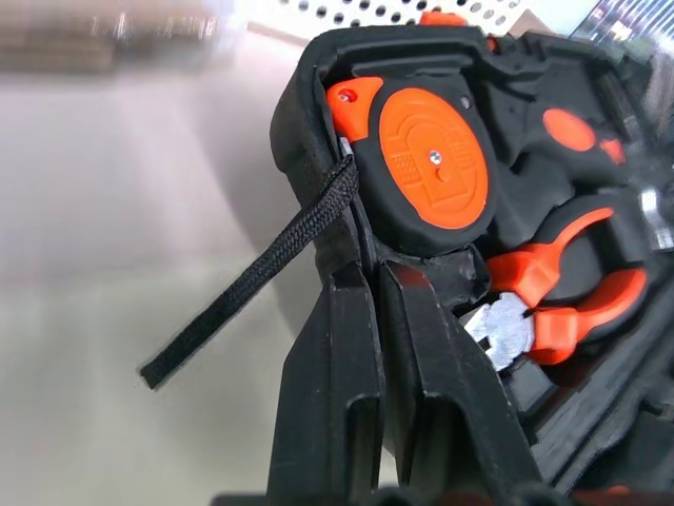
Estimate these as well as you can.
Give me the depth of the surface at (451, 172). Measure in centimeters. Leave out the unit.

11.7

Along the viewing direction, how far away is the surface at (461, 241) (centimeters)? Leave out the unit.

11.4

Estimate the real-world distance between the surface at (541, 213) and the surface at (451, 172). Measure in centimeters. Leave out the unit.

5.2

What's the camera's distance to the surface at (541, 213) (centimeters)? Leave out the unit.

14.8

